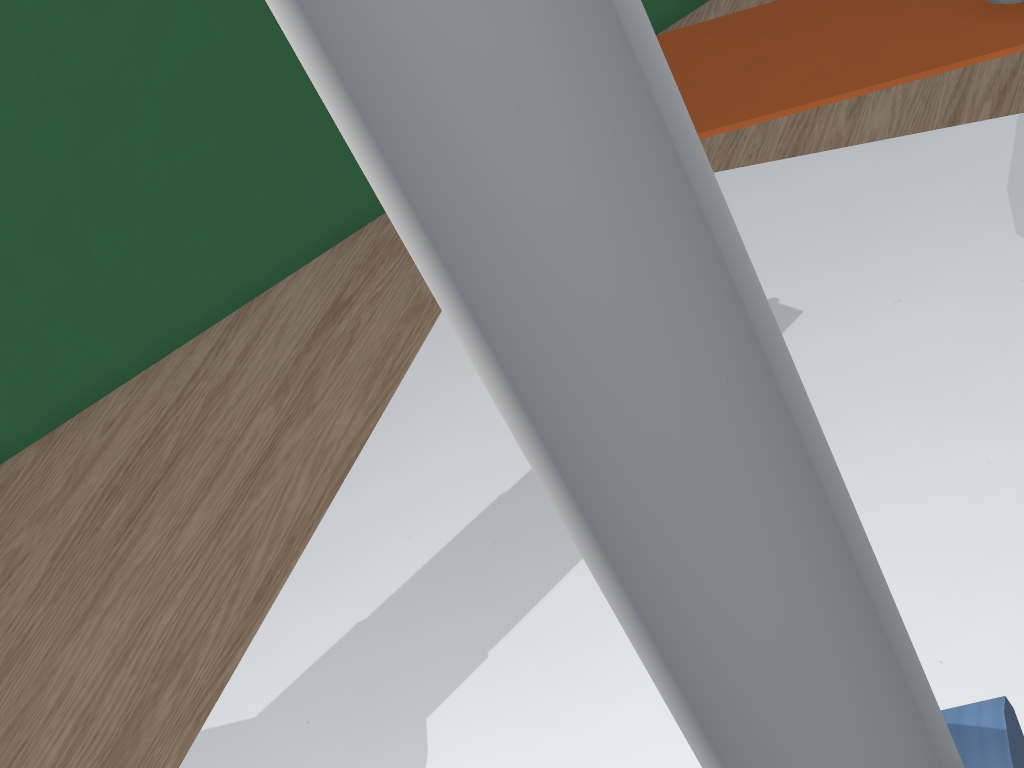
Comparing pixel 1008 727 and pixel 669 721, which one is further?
pixel 669 721

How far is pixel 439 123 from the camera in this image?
342 mm

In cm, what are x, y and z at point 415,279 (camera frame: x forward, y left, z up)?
(351.8, 14.6, 15.8)

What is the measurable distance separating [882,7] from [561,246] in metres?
1.493

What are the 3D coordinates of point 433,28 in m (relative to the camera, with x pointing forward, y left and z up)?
(0.330, 0.011, 0.050)

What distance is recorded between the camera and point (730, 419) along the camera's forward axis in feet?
1.308

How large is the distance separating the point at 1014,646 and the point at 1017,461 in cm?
12.8

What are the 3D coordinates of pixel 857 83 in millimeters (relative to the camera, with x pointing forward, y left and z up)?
(1699, -252, 219)

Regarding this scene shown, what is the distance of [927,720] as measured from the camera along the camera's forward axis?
0.485 meters

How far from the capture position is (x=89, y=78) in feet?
11.276

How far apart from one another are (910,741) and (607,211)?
169 mm

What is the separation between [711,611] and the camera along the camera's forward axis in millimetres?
429

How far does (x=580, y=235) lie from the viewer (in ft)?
1.182

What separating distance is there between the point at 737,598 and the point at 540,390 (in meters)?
0.065

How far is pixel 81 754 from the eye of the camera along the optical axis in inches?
107.22

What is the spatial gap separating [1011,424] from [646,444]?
675 mm

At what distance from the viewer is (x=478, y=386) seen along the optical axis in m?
1.251

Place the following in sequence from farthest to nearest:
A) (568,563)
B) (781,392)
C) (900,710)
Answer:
(568,563), (900,710), (781,392)

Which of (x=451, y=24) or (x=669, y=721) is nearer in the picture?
(x=451, y=24)

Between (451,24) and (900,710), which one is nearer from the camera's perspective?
(451,24)

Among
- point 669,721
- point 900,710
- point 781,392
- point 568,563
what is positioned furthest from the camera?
point 568,563

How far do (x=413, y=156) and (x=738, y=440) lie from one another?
87mm

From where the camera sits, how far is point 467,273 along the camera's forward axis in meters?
0.369
